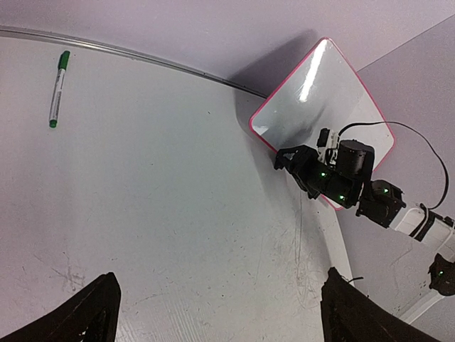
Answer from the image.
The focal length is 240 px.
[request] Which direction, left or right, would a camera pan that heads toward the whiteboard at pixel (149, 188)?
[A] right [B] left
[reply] [B]
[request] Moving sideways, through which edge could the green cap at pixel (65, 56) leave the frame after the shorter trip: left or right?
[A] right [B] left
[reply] [B]
